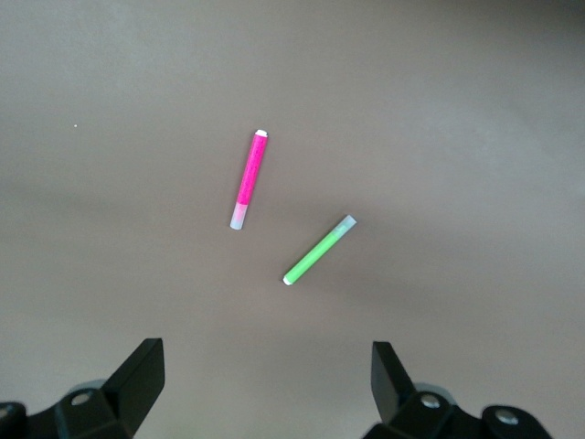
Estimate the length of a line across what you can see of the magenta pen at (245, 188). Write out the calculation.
Actual size ≈ 13.4 cm
Edge pixels: (235, 229), (262, 130)
Size in the image = √((262 - 235)² + (229 - 130)²) = 103 px
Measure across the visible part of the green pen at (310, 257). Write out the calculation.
Actual size ≈ 13.3 cm
Edge pixels: (285, 283), (352, 218)
Size in the image = √((352 - 285)² + (283 - 218)²) = 93 px
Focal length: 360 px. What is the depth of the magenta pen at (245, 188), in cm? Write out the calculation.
Distance = focal length · actual size / size in the image = 360 · 13.4 / 103 = 46.8 cm
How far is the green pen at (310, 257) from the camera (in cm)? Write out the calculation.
Distance = focal length · actual size / size in the image = 360 · 13.3 / 93 = 51.5 cm
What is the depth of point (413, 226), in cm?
50.8
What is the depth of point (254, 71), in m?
0.428
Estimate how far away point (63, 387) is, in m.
0.520
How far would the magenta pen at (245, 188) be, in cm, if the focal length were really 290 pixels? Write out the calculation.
Distance = focal length · actual size / size in the image = 290 · 13.4 / 103 = 37.7 cm
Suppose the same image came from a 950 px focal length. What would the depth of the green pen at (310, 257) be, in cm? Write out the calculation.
Distance = focal length · actual size / size in the image = 950 · 13.3 / 93 = 135.9 cm
